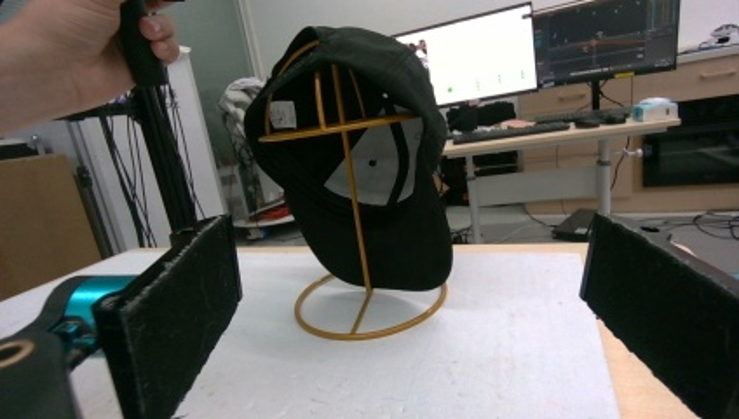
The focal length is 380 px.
Question: What is the true 3D distance from the point at (462, 72) to the point at (652, 95)? Report lengths in m. No need to be exact.
Answer: 1.2 m.

Question: What's the camera depth reading for the point at (504, 322)? Report lengths in m. No need to be exact.
Answer: 0.3 m.

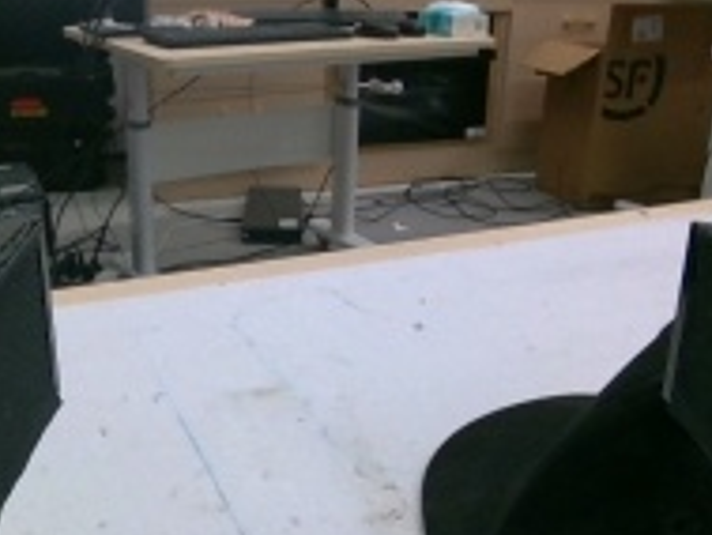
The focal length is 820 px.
Question: What is the true 3D distance from the point at (190, 303) to the point at (261, 141)? Report lengths in m. No need to be exact.
Answer: 1.6 m.

Question: What's the camera depth reading for the point at (209, 261)? Report lengths in m. No need to be exact.
Answer: 2.2 m.

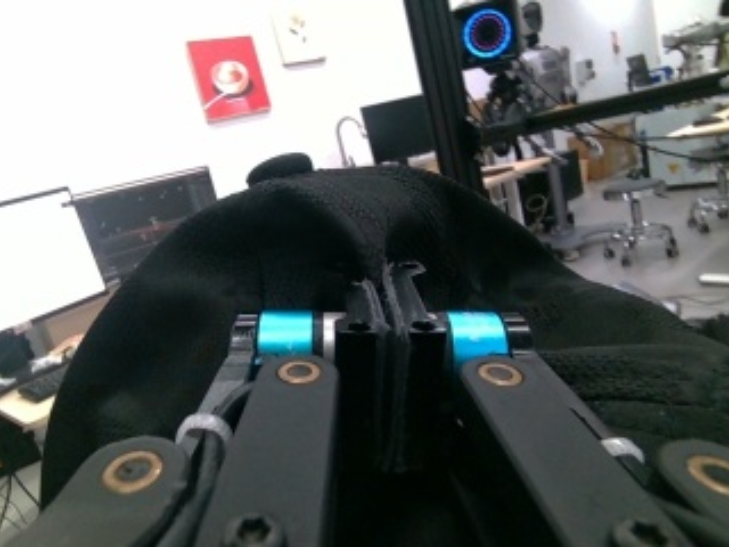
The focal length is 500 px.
Question: What is the true 3D distance from the point at (349, 108) to the point at (459, 85)? Report lengths in m. No need to be exact.
Answer: 2.6 m.

Question: What's the camera depth reading for the point at (349, 108)? Report lengths in m. No need to be exact.
Answer: 3.7 m.

